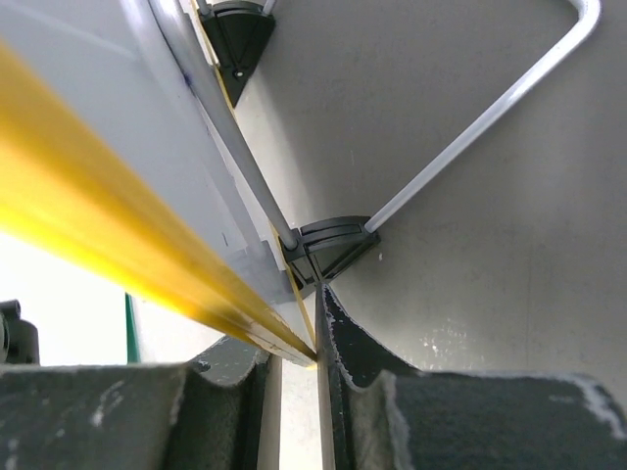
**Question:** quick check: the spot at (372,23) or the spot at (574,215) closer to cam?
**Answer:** spot at (574,215)

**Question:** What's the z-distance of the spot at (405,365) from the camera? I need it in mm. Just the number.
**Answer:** 79

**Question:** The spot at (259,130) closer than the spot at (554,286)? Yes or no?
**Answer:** no

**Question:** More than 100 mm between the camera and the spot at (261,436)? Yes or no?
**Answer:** no

